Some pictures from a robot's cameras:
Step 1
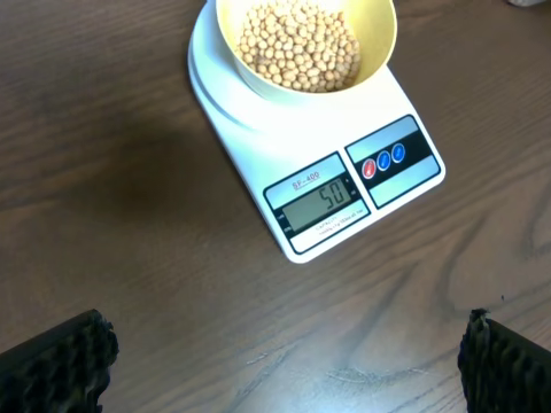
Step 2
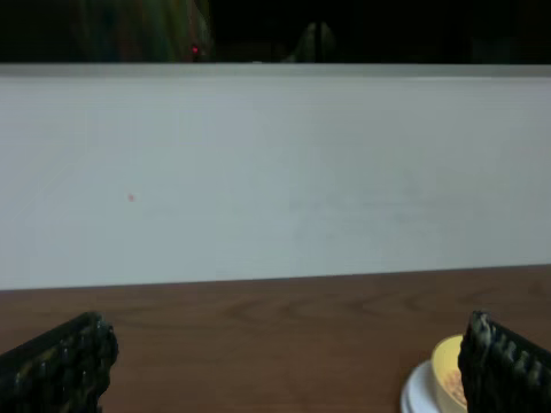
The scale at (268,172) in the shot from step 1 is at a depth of 10.9 inches.
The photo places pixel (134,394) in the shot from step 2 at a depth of 17.6 inches.
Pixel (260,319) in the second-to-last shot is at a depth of 10.8 inches.
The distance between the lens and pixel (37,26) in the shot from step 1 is 12.0 inches.
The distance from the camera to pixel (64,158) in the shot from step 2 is 23.7 inches.
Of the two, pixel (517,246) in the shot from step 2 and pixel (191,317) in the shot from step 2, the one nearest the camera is pixel (191,317) in the shot from step 2.
